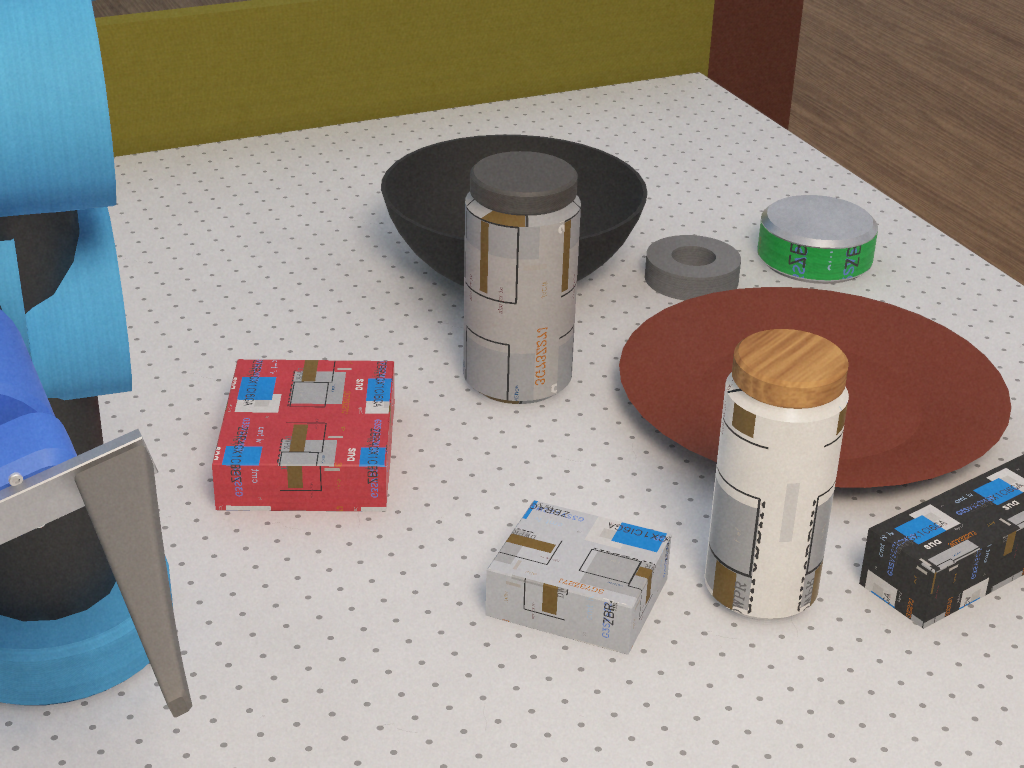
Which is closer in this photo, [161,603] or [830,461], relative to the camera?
[161,603]

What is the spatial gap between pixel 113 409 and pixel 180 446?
0.063 m

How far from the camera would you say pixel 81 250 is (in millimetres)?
704

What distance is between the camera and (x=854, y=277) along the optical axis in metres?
1.182

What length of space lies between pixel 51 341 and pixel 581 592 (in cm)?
28.8

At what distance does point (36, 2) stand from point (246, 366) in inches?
15.55

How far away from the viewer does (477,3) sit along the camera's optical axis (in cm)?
141.9

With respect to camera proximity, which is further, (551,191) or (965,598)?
(551,191)

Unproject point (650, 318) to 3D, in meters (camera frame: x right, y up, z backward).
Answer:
(0.092, 0.044, -1.089)

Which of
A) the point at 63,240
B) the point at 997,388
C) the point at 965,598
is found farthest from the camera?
the point at 997,388

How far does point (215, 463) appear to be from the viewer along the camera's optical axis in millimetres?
908

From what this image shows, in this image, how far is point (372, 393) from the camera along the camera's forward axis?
3.199 ft

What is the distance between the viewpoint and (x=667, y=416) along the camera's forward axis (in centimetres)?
99.4

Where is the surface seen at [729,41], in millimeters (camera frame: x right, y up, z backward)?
(323, 509, -2427)

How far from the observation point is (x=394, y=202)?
116.8 cm

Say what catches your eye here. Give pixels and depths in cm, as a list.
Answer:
- box (306, 436): 93.3 cm
- can (817, 239): 116.4 cm

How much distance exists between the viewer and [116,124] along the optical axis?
133.4cm

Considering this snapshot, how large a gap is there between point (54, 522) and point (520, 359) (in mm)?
339
